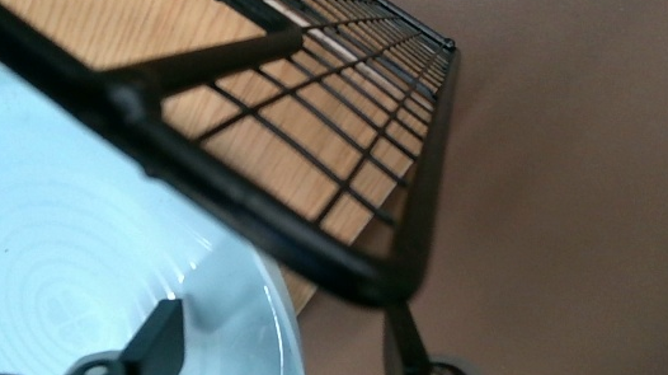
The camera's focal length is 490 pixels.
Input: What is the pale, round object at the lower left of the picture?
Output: It looks like a plate or shallow dish.
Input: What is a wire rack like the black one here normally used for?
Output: It is normally used for holding or storing things, such as dishes or other household items.
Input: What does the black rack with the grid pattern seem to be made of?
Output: Black-coated metal wire
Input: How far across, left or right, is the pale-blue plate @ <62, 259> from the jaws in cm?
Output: 8 cm left
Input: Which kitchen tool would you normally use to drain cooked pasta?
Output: A colander
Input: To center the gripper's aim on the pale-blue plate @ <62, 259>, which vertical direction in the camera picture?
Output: up
